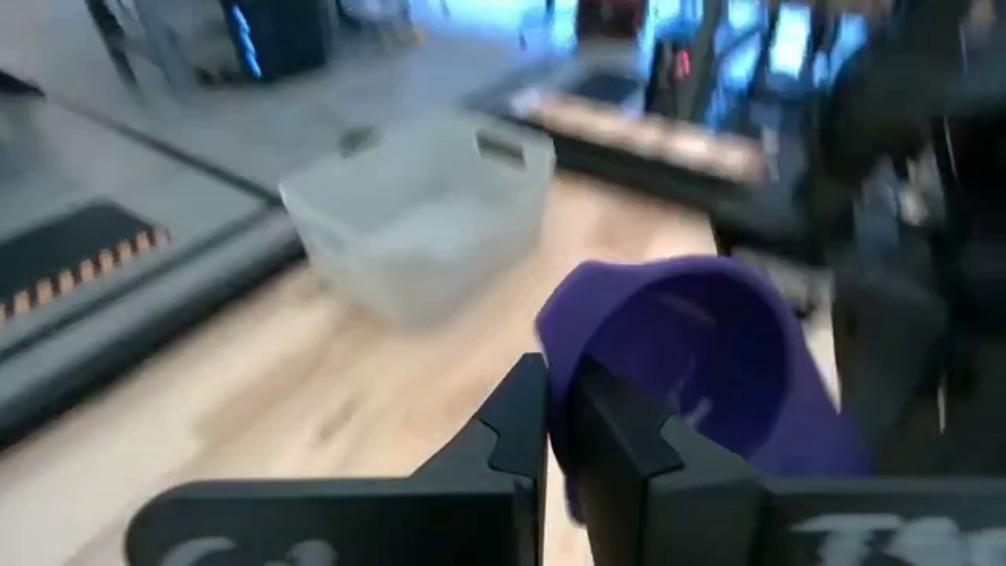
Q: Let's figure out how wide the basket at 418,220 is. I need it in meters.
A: It measures about 0.217 m.
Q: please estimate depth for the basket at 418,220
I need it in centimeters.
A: I'd say 47.2 cm.
